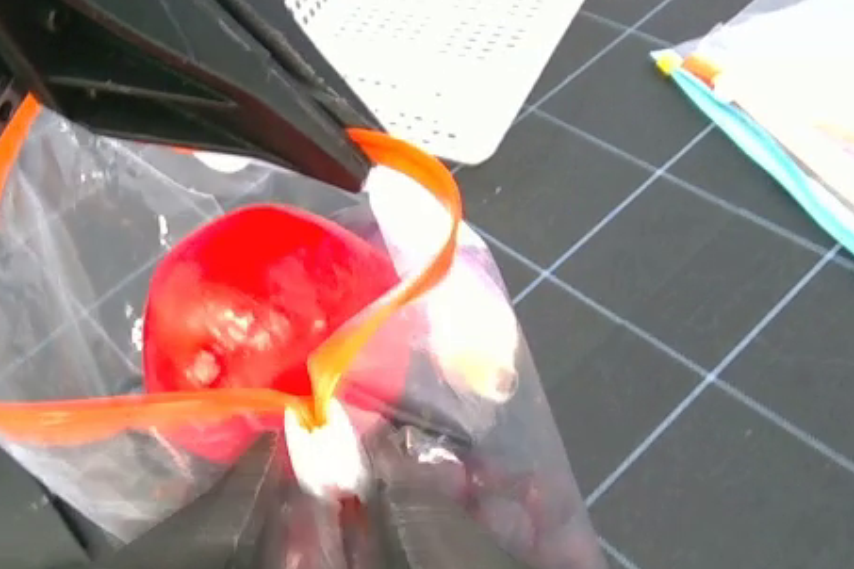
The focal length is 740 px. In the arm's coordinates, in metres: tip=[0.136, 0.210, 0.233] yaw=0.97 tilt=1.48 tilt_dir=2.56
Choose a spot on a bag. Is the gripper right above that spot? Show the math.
Bag: pixel (74, 422)
Spot straight below the gripper: (319, 453)
Offset right in the image ≈ -0.045 m
Offset up in the image ≈ 0.002 m
Image right, in the arm's axes = (cos(yaw), sin(yaw)) = (cos(0.97), sin(0.97)) = (0.565, 0.825)
Image up, in the arm's axes = (-sin(yaw), cos(yaw)) = (-0.825, 0.565)
Move = offset right × image right + offset up × image up = -0.045 × (0.565, 0.825) + 0.002 × (-0.825, 0.565) = (-0.027, -0.036) m
Goal = tip + move = (0.136, 0.210) + (-0.027, -0.036) = (0.109, 0.174) m
Length of the move = √((-0.027)² + (-0.036)²) = 0.045 m
Lined up (within 0.02 m)? 0.045 ≥ 0.02, so no
